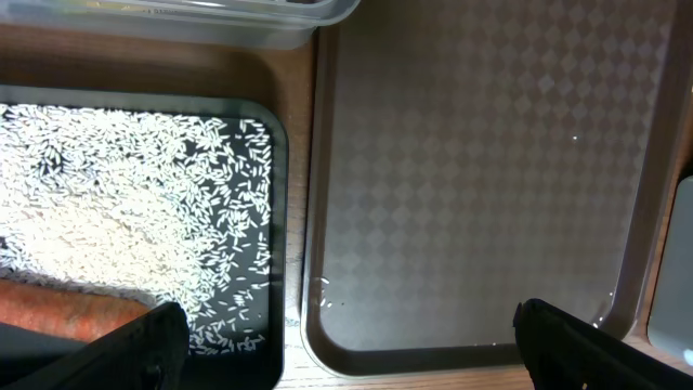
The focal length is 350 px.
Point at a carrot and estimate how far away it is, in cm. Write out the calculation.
Pixel: (66, 314)
Edge pixels: (67, 337), (74, 292)
Span in pixels = sqrt((74 - 67)^2 + (337 - 292)^2) = 46 px
Real span ≈ 2.6 cm
Distance from the camera = focal length * real span / span in pixels = 350 * 2.6 / 46 = 19.8 cm
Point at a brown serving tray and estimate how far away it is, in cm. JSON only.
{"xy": [501, 103], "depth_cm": 26.3}
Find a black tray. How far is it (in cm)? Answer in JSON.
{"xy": [246, 369], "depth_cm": 24.8}
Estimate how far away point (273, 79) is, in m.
0.227
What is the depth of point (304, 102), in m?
0.234
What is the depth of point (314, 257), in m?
0.252
